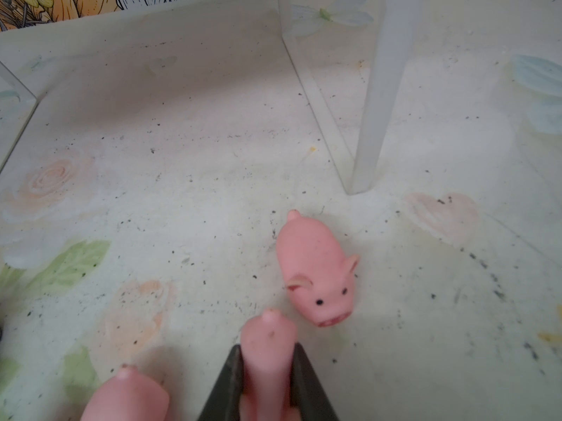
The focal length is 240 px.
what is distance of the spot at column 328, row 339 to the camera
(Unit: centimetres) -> 10.8 cm
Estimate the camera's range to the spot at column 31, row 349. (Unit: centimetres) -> 11.5 cm
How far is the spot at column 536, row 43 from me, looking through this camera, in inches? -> 8.2 in
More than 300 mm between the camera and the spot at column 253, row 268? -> no
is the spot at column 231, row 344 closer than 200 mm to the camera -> yes
